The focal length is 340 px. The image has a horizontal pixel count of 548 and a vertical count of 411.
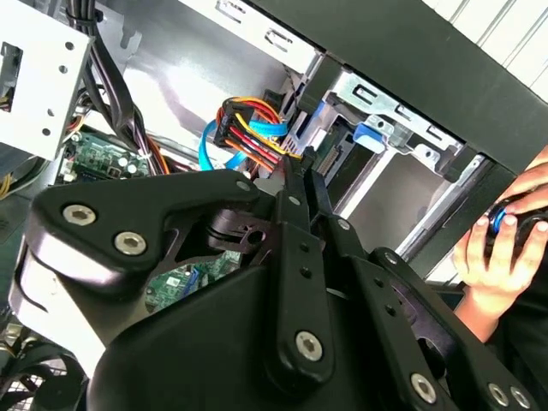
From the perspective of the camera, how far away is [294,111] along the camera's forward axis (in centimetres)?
24.4

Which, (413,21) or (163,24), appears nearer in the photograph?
(413,21)

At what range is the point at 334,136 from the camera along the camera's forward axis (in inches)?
7.55

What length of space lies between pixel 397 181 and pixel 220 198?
0.657 ft

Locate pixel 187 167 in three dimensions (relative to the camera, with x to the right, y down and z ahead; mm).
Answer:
(-85, -36, 337)

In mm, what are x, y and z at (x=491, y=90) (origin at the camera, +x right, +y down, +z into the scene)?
(103, -54, 159)

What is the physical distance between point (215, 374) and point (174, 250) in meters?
0.047

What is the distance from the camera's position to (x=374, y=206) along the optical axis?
28.3 cm

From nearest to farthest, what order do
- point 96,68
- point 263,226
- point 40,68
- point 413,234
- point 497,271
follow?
point 263,226, point 40,68, point 96,68, point 413,234, point 497,271

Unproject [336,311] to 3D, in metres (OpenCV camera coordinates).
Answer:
(0.016, 0.028, 0.088)

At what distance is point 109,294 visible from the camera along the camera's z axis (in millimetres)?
67

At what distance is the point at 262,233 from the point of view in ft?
0.387

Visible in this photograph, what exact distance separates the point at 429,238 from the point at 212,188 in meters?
0.151

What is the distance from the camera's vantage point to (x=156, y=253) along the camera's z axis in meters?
0.071

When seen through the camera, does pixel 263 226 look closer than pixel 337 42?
Yes

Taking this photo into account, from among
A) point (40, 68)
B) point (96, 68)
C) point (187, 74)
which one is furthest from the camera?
point (187, 74)

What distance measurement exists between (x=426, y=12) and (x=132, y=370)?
160 mm

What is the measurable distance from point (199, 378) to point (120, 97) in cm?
17.3

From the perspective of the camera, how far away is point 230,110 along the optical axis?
6.60 inches

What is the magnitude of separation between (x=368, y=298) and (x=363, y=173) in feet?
0.402

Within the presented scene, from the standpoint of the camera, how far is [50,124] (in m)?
0.149

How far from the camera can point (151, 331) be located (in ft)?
0.199

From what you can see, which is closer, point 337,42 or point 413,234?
point 337,42
